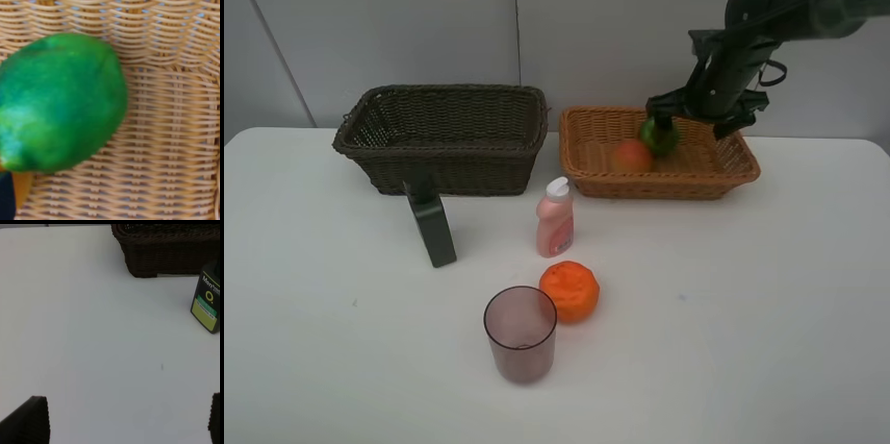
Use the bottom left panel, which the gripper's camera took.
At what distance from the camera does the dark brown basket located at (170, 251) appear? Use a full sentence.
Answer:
Along the camera's viewing axis, the dark brown basket located at (170, 251) is 18.1 inches out.
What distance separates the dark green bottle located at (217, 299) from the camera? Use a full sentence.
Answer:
Along the camera's viewing axis, the dark green bottle located at (217, 299) is 14.9 inches out.
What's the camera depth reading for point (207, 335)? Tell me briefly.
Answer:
The z-distance from the camera to point (207, 335) is 16.9 inches.
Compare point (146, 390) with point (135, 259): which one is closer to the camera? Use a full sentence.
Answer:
Of point (135, 259) and point (146, 390), the one nearer the lens is point (146, 390).
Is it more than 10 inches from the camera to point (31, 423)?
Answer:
no
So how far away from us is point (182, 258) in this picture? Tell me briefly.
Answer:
The camera sees point (182, 258) at a depth of 18.7 inches.
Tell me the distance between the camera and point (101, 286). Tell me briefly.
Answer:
The picture puts point (101, 286) at a depth of 20.1 inches.
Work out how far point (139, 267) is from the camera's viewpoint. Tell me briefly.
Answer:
The picture puts point (139, 267) at a depth of 19.4 inches.
